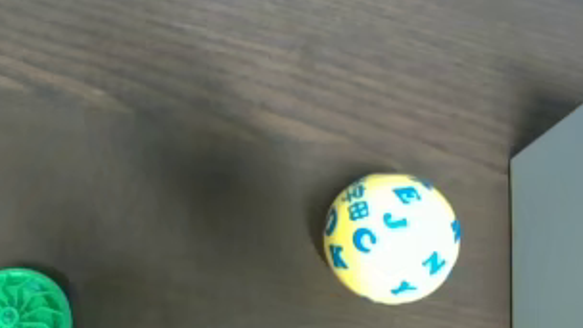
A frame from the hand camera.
If only the left half of the picture were kept, would the green disc be cropped out?
Answer:
no
If you walked around to the far side and faced the camera, would the green disc be on your right or left relative to the yellow lettered ball?
Answer:
right
